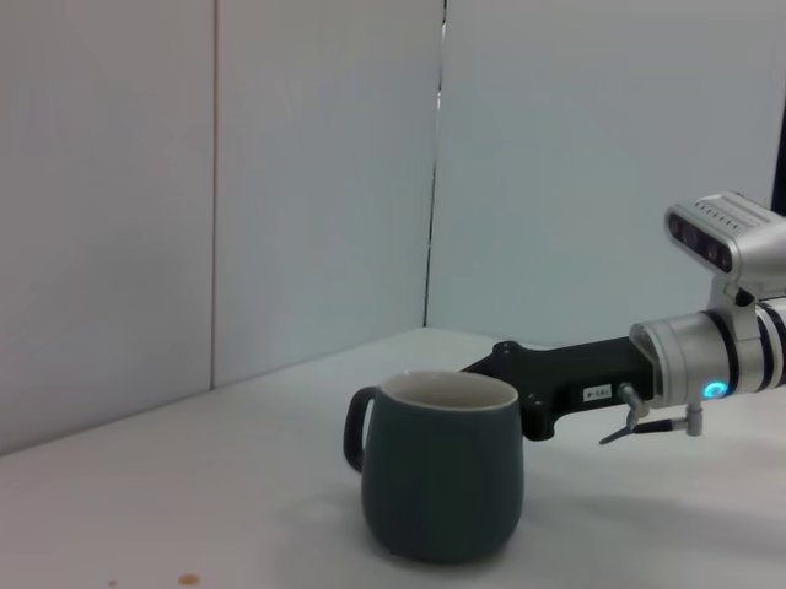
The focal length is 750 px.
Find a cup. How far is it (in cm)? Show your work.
Position in the image: (442, 471)
Edge pixels: (434, 371), (434, 563)
Span in pixels = 563 - 371 = 192 px
Physical span ≈ 10.9 cm
Distance from the camera = focal length · physical span / span in pixels = 750 · 10.9 / 192 = 42.6 cm
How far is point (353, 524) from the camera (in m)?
0.439
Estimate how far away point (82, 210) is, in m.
0.541
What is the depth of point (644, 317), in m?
0.840
